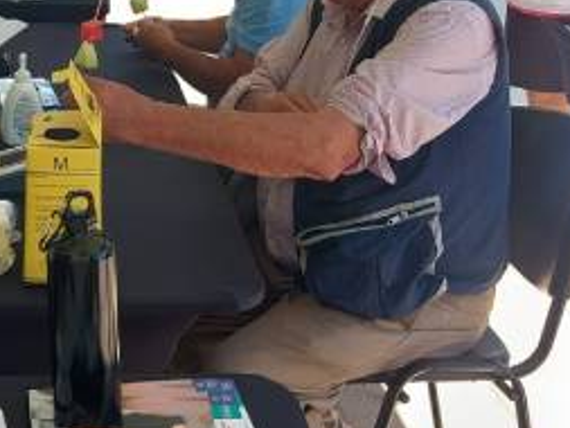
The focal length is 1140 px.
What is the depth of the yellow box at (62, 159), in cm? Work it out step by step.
Edge pixels: (53, 75), (47, 282)
Actual size ≈ 32.4 cm
Size in pixels = √((53 − 47)² + (282 − 75)²) = 207 px
Depth = focal length × actual size / size in pixels = 1140 × 32.4 / 207 = 178.4 cm
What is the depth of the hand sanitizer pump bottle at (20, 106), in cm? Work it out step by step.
Edge pixels: (24, 53), (19, 147)
Actual size ≈ 20.6 cm
Size in pixels = √((24 − 19)² + (147 − 53)²) = 94 px
Depth = focal length × actual size / size in pixels = 1140 × 20.6 / 94 = 249.8 cm
